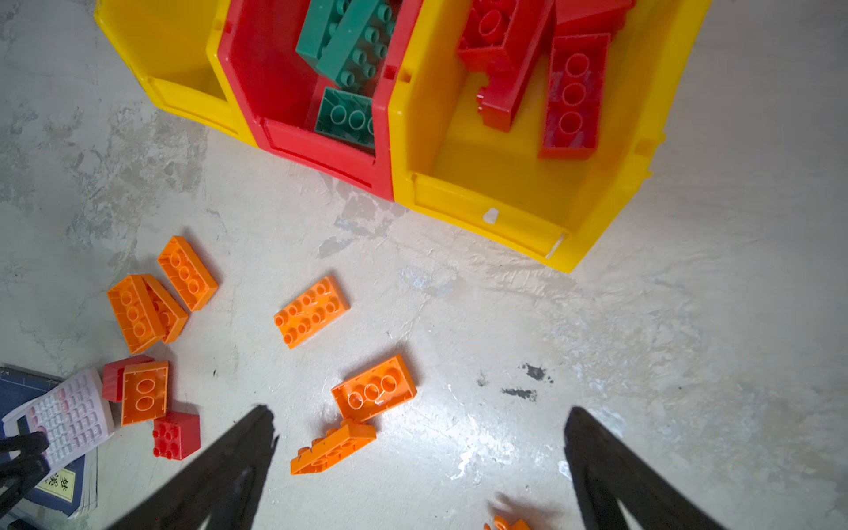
**Question:** Starting a slow downward pan at the top of the picture, which would a viewer see before the other: the green brick at (346, 122) or the orange brick at (319, 306)?
**Answer:** The green brick.

**Question:** If you crop this photo a little at a time from the top edge, which of the green brick at (346, 122) or the orange brick at (319, 306) gets cut off first?
**Answer:** The green brick.

